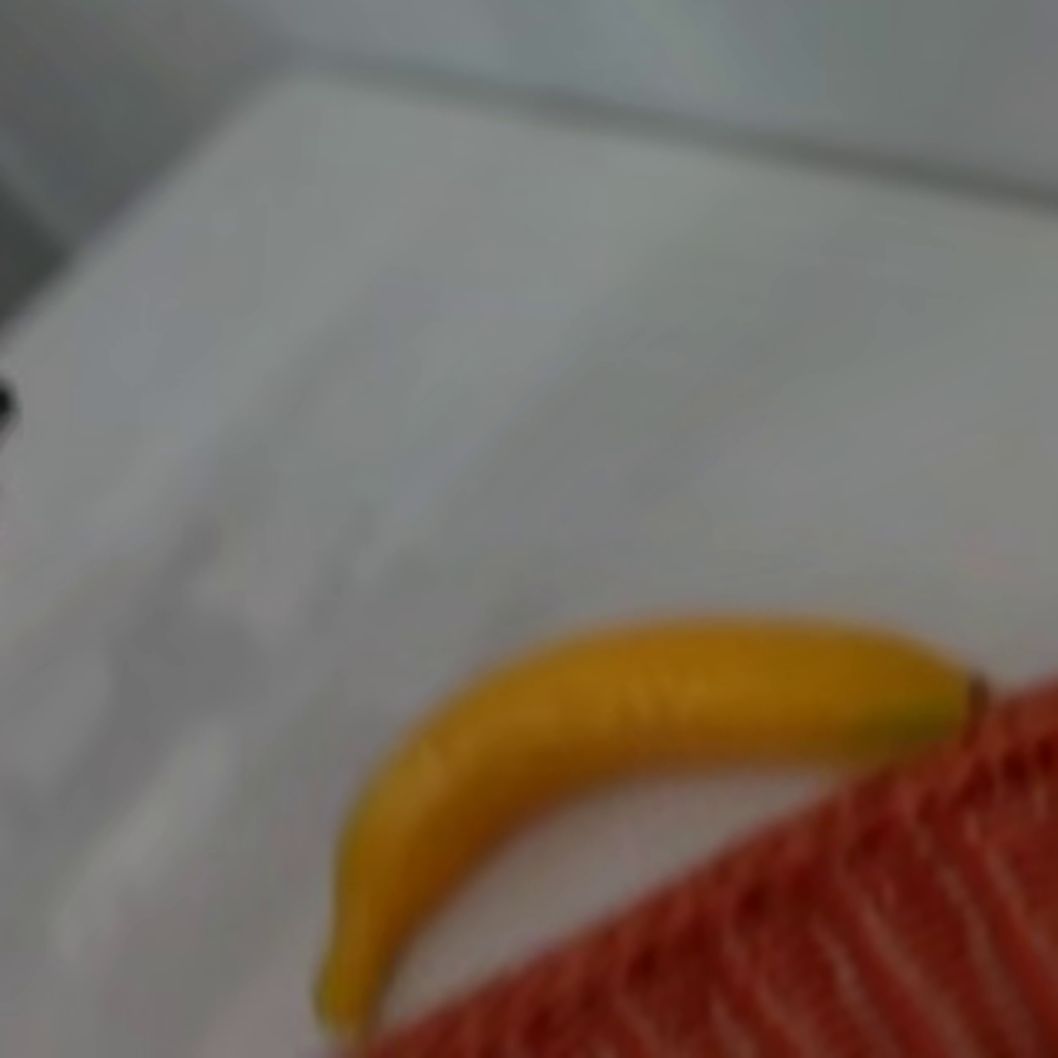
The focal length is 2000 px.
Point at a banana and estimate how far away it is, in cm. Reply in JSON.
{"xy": [608, 711], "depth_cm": 52.0}
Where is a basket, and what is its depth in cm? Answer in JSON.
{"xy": [1039, 897], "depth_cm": 39.1}
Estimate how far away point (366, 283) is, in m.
0.77
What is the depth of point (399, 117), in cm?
85.5
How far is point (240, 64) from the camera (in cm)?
93.4
